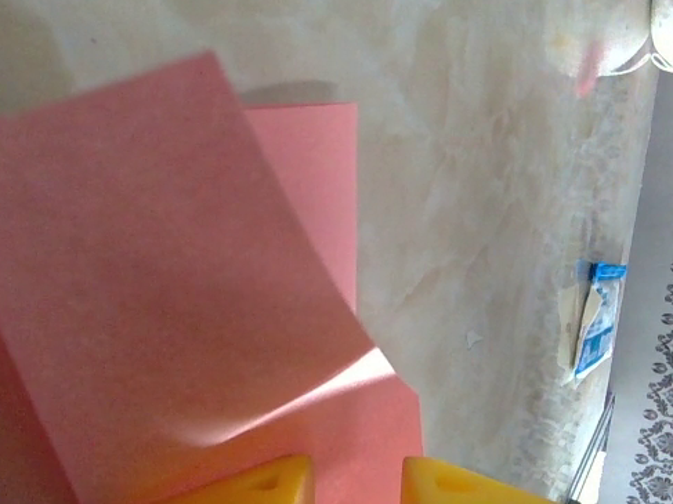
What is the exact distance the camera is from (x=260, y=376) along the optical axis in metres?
0.082

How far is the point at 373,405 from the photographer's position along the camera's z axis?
0.104 meters

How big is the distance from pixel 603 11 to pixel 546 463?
26.1 centimetres

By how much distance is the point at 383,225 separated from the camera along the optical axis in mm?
119

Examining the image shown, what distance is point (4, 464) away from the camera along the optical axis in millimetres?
58

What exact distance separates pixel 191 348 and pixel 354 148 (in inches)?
2.01

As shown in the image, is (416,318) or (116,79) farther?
(416,318)

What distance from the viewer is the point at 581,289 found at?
0.334 metres

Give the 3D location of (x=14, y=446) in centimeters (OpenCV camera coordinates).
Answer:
(-3.5, 2.1, 5.9)

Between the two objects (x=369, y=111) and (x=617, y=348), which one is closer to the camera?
(x=369, y=111)

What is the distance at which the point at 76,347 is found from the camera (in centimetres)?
6.1

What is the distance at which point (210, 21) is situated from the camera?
0.073 meters

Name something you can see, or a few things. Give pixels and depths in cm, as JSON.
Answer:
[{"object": "paper", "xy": [126, 294], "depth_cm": 6.5}]

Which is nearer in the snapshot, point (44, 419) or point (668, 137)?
point (44, 419)

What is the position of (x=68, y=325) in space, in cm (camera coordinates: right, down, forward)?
(-3.0, 0.8, 6.0)

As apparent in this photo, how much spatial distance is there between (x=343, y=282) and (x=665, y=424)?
65.9cm

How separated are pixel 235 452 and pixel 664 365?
65.6 cm

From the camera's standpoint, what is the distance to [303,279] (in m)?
0.087
